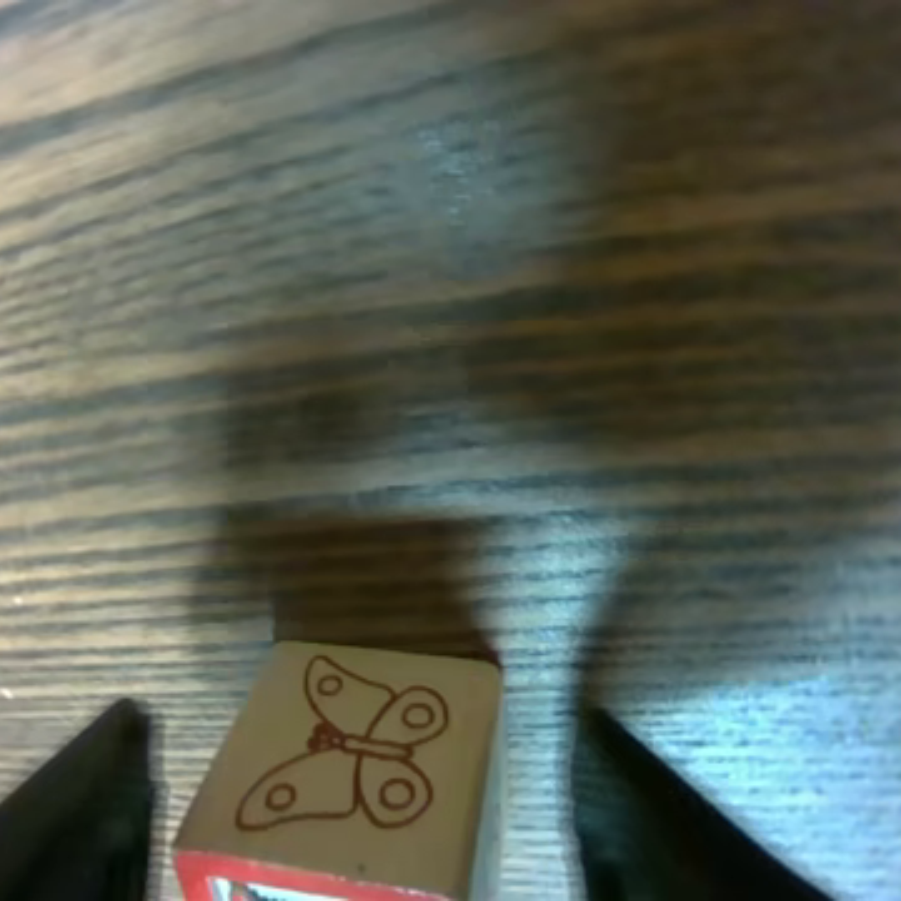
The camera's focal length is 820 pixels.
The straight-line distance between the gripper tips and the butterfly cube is 0.01 m.
